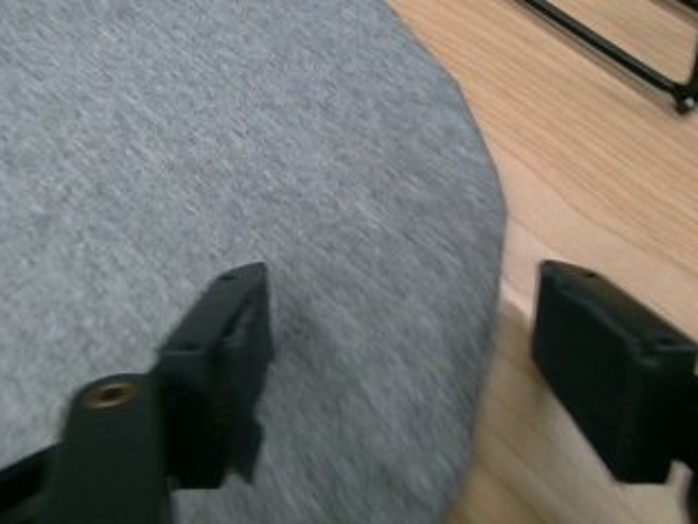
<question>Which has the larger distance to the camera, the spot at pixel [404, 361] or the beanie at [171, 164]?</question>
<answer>The beanie at [171, 164]</answer>
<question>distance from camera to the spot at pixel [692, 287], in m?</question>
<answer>0.108 m</answer>
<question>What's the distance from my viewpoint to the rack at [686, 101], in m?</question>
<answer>0.125 m</answer>
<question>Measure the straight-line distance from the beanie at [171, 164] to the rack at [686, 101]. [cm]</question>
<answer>13.9 cm</answer>
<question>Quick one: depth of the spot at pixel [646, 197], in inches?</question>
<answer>4.6 in</answer>
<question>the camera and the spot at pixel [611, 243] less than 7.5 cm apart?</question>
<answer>No</answer>
